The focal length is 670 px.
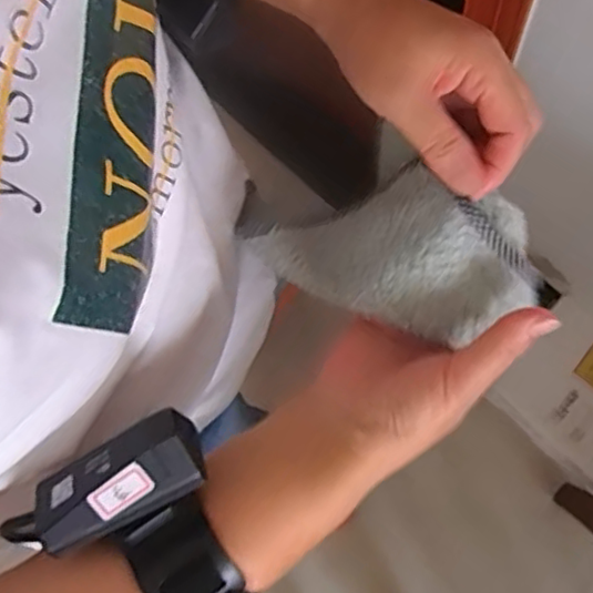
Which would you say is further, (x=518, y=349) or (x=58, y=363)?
(x=518, y=349)

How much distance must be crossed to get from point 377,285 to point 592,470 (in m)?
0.90

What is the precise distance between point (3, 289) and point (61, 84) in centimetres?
6.9

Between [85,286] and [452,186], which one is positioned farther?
[452,186]

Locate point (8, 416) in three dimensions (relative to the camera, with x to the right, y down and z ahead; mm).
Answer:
(-85, 35, 220)

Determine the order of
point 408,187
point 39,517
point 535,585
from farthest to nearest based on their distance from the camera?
1. point 535,585
2. point 408,187
3. point 39,517

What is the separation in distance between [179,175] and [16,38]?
12.0 cm

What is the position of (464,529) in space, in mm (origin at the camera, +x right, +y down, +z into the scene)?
(325, 437, 1268)

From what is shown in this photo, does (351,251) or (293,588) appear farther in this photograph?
(293,588)

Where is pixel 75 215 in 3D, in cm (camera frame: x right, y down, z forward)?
(-6.9, -2.7, 22.6)

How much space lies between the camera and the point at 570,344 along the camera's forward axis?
3.689ft

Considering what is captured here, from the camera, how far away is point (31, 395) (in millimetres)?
223

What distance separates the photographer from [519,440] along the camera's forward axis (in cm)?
124.2

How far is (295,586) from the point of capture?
126.4 centimetres

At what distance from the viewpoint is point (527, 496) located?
121.7 cm

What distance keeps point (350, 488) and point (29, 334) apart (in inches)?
6.79

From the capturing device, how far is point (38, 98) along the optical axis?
21.6 cm

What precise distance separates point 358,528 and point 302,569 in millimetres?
135

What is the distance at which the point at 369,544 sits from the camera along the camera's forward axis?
1.32m

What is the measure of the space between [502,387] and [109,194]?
3.370 ft

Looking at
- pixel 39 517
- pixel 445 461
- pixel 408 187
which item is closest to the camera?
pixel 39 517

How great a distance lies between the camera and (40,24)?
0.21m

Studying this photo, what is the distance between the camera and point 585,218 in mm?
1227
